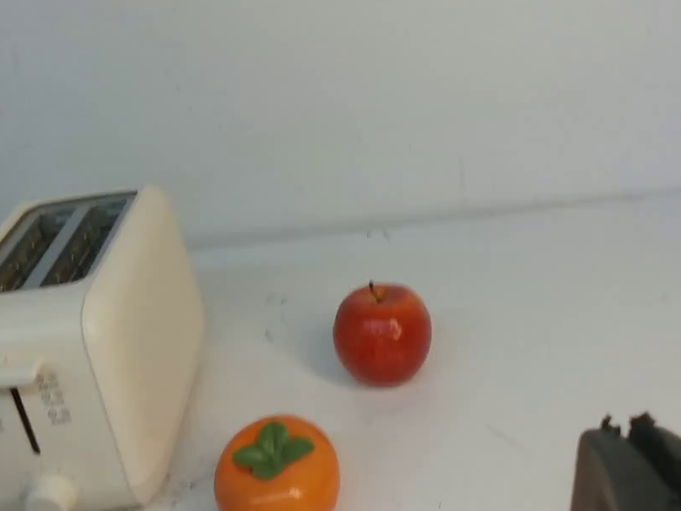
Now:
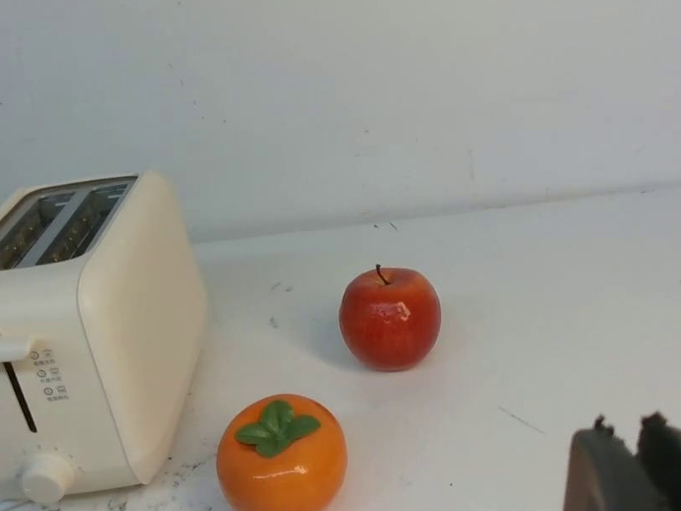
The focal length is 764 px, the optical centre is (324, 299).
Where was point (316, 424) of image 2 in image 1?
[311, 446]
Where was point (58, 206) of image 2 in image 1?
[59, 222]
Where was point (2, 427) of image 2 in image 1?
[7, 450]
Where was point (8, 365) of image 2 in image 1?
[13, 389]
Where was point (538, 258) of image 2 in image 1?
[529, 271]
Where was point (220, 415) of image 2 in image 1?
[217, 431]
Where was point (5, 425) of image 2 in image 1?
[10, 447]
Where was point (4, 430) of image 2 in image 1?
[9, 452]
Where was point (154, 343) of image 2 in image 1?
[153, 365]
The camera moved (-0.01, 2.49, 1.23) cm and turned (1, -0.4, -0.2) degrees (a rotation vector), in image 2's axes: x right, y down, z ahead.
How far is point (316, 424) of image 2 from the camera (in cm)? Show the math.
Same point in image 1: (311, 446)
Lens distortion: small
With the camera's turn undone = (311, 446) rotated by (-1, 0.4, 0.2) degrees = (316, 460)
Disparity in y = 460 - 424 = 36 px
Pixels from centre = 460 - 299 = 161 px
Depth = (focal length × move down - pixels from centre × move ahead) / disparity = (764 × 2.49 - 161 × 1.23) / 36 = (1902.36 - 198.03) / 36 = 1704.33 / 36 = 47.3 cm
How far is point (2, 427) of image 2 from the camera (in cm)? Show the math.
Same point in image 1: (7, 450)
Lens distortion: small
With the camera's turn undone = (7, 450) rotated by (-1, 0.4, 0.2) degrees = (12, 462)
Disparity in y = 462 - 427 = 35 px
Pixels from centre = 462 - 299 = 163 px
Depth = (focal length × move down - pixels from centre × move ahead) / disparity = (764 × 2.49 - 163 × 1.23) / 35 = (1902.36 - 200.49) / 35 = 1701.87 / 35 = 48.6 cm
